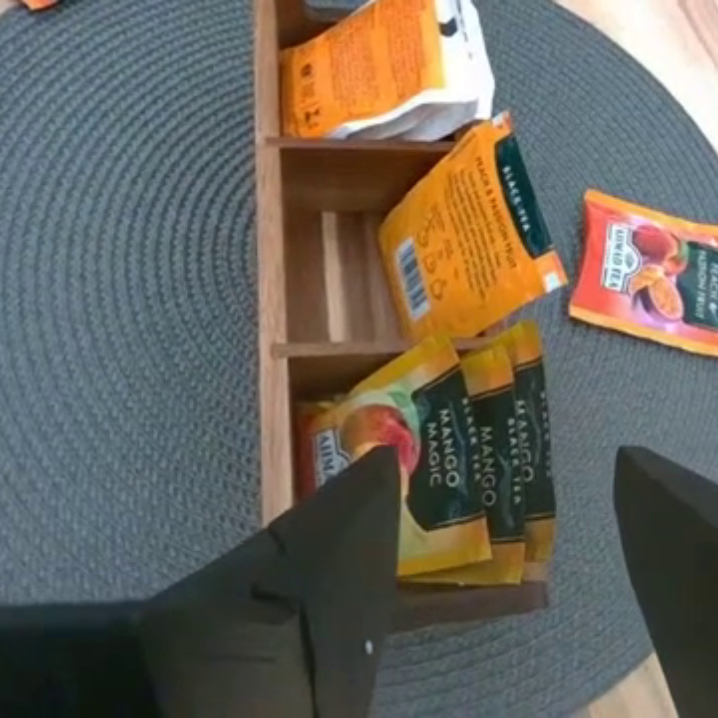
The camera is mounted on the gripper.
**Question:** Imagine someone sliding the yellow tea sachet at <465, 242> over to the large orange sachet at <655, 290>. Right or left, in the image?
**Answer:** right

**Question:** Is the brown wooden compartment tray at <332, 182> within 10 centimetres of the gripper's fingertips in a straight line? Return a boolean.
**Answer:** false

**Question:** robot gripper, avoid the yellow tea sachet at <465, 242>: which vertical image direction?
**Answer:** down

